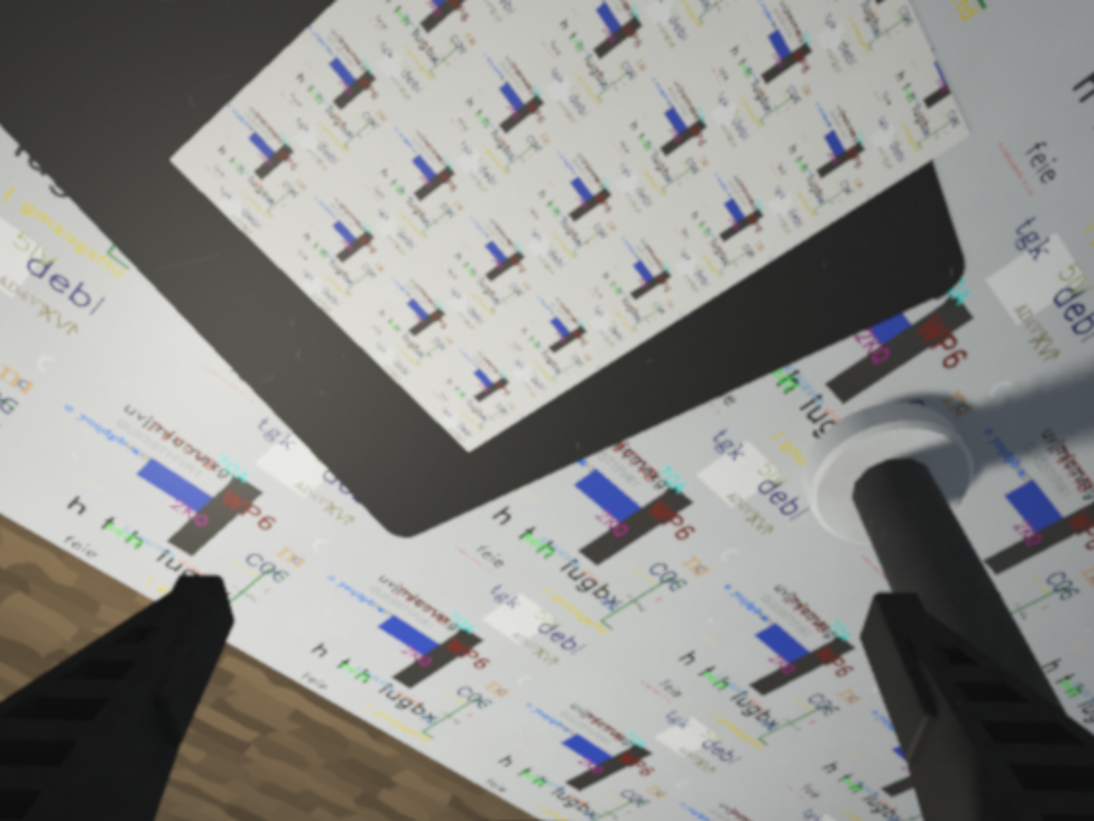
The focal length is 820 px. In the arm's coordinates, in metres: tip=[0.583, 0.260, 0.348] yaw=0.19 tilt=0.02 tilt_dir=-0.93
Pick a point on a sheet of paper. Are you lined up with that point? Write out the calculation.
Sheet of paper: at (566, 152)
Going straight down, the gripper lands at: (556, 137)
Error right in the image ≈ 0.005 m
Error up in the image ≈ -0.006 m
Image right, in the arm's axes = (cos(yaw), sin(yaw)) = (cos(0.19), sin(0.19)) = (0.982, 0.189)
Image up, in the arm's axes = (-sin(yaw), cos(yaw)) = (-0.189, 0.982)
Move = error right × image right + error up × image up = 0.005 × (0.982, 0.189) + (-0.006) × (-0.189, 0.982) = (0.006, -0.005) m
New position = tip + move = (0.583, 0.260) + (0.006, -0.005) = (0.589, 0.255) m
Distance to move = √(0.006² + (-0.005)²) = 0.008 m
Lined up (within 0.02 m)? 0.008 < 0.02, so yes
